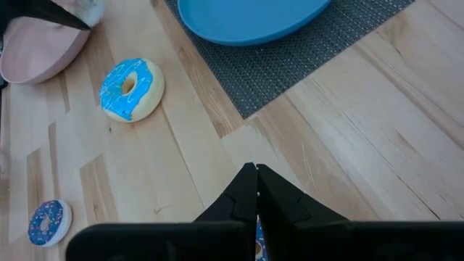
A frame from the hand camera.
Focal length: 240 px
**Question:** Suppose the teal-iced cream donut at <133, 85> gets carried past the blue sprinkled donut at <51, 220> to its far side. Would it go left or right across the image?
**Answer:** left

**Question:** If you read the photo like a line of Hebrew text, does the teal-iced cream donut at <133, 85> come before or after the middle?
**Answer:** after

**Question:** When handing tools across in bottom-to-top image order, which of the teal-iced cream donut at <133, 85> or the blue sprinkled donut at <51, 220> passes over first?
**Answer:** the blue sprinkled donut

